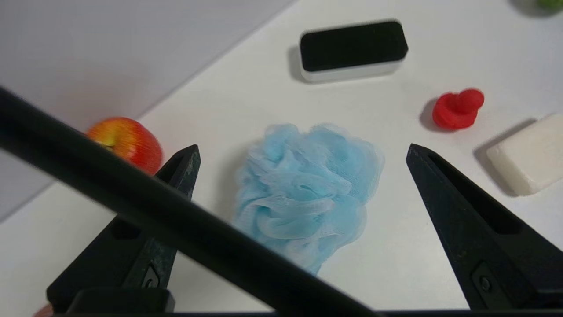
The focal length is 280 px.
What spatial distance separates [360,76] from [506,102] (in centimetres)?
17.3

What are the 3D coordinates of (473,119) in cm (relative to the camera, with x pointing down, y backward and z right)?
(-4.5, -31.3, 21.4)

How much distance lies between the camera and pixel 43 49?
255 mm

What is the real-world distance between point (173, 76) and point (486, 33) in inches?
16.18

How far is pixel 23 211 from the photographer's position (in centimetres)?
35.3

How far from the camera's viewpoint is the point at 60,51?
0.264 m

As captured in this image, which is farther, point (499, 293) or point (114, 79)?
point (114, 79)

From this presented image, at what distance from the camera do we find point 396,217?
1.008 feet

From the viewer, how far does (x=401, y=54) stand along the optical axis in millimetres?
337

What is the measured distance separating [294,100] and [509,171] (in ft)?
0.807

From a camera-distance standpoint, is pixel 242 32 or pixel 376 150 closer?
pixel 376 150

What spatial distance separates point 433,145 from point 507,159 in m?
0.071

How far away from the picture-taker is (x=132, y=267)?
64mm

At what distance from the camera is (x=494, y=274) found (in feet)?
0.243

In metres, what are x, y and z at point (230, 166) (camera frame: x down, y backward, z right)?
(0.008, -0.344, -0.061)

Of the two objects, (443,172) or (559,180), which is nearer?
(443,172)

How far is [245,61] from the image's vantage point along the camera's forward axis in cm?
38.8

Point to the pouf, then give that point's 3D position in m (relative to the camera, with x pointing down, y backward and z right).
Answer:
(305,191), at (0.026, -0.242, 0.021)
